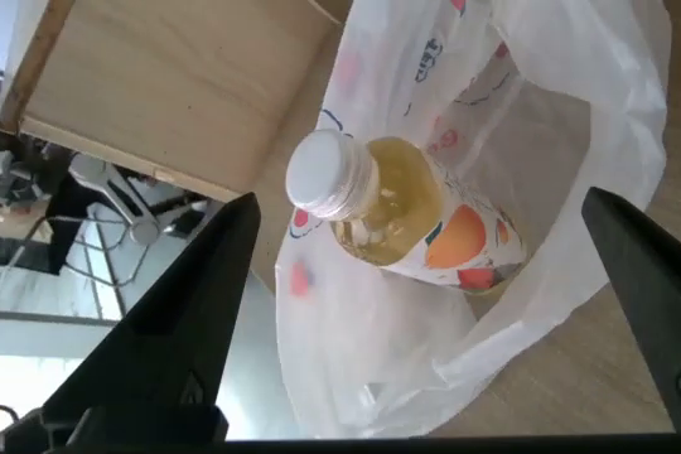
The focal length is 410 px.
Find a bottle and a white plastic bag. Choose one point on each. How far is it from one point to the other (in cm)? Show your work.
Bottle: at (415, 222), depth ≈ 19.3 cm
White plastic bag: at (516, 83), depth ≈ 33.2 cm
Offset in the image plane ≈ 14.6 cm
Depth offset = 33.2 - 19.3 = 13.9 cm
Total distance = sqrt(offset in the image plane^2 + depth offset^2) = sqrt(14.6^2 + 13.9^2) = 20.2 cm
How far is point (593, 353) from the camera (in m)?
0.248
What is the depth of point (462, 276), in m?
0.242
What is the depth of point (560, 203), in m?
0.278
